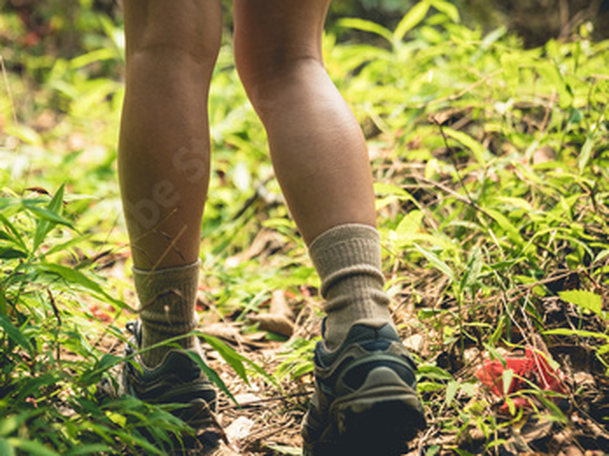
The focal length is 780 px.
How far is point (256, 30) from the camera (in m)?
0.797
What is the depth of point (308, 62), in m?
0.799
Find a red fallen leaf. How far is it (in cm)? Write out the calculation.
Pixel: (522, 374)
Edge pixels: (475, 374), (564, 376)
Size in the image = √((564 - 475)² + (376 - 374)²) = 89 px
Real size ≈ 9.1 cm
Distance from the camera = focal length · real size / size in the image = 780 · 9.1 / 89 = 79.8 cm
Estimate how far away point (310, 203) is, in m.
0.758
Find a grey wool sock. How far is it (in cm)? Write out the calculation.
Pixel: (350, 280)
Edge pixels: (342, 343), (347, 224)
Size in the image = √((347 - 342)² + (343 - 224)²) = 119 px
Real size ≈ 11.3 cm
Distance from the camera = focal length · real size / size in the image = 780 · 11.3 / 119 = 74.1 cm
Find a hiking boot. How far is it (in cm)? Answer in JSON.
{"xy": [363, 404], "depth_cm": 67.4}
